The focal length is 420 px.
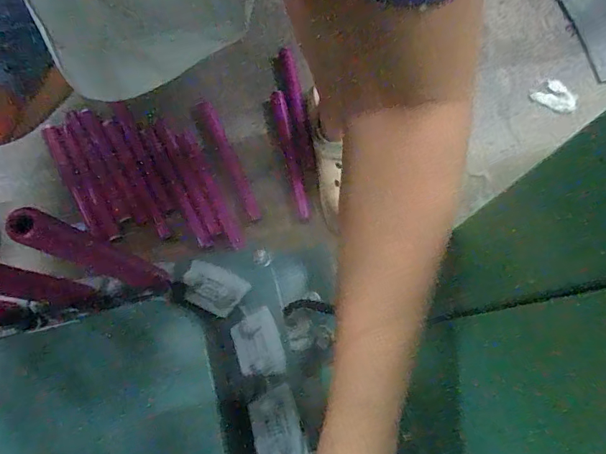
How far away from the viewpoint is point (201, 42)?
471mm

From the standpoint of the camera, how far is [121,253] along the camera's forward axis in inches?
22.76

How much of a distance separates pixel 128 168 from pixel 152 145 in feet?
0.161

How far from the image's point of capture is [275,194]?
618 millimetres

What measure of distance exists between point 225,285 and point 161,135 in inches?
12.78

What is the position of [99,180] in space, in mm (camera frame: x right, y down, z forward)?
(-296, -68, 604)

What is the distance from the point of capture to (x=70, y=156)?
0.606m

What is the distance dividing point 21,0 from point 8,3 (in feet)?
0.037

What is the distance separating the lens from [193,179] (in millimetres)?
609

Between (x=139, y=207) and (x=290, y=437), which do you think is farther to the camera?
(x=139, y=207)

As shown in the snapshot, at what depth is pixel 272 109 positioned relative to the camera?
0.644 m

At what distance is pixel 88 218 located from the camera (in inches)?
23.09

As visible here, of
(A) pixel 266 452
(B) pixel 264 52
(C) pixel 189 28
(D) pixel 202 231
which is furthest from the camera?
(B) pixel 264 52

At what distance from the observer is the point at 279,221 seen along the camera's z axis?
1.978ft

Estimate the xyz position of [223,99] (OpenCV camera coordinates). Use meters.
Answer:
(-0.123, -0.196, 0.644)

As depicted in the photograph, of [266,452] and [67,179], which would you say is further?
[67,179]

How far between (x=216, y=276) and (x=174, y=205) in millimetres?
242

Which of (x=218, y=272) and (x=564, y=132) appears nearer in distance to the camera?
(x=218, y=272)

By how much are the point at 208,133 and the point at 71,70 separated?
0.732 ft

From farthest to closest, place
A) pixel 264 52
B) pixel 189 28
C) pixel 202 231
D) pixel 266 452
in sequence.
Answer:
1. pixel 264 52
2. pixel 202 231
3. pixel 189 28
4. pixel 266 452

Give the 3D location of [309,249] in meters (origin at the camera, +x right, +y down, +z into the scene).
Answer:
(0.008, 0.031, 0.583)

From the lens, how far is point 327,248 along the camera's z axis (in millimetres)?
578

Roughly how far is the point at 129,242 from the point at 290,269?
0.756 ft
